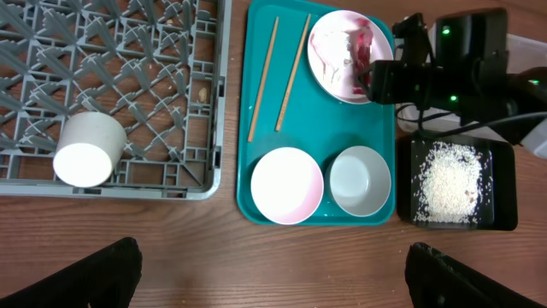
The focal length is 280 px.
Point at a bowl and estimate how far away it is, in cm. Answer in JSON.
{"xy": [287, 187], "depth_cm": 46.3}
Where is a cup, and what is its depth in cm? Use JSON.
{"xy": [94, 137], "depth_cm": 32.0}
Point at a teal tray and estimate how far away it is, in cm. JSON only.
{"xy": [329, 125], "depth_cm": 52.0}
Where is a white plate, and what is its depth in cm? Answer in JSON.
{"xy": [335, 25], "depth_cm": 52.7}
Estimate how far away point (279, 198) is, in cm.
45.6
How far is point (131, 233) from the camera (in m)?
0.413
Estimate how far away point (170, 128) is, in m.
0.428
